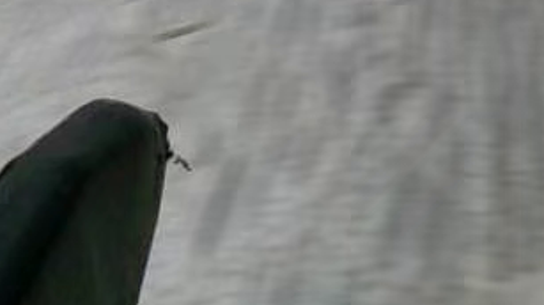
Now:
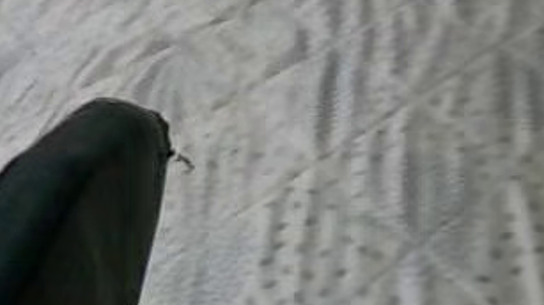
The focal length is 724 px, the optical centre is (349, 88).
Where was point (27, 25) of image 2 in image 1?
out of view
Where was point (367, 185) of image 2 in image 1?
out of view
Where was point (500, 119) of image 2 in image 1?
[393, 240]
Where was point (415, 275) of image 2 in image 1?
out of view
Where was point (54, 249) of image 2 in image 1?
on the gripper
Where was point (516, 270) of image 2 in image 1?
out of view
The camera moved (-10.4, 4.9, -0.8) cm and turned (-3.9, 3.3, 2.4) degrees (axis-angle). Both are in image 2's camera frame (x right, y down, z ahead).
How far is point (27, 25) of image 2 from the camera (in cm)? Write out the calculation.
Same point in image 1: out of view, so can't triangulate
Depth by eye ≈ 64.0 cm
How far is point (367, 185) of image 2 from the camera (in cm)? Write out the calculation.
Same point in image 1: out of view, so can't triangulate
Depth by eye ≈ 48.6 cm
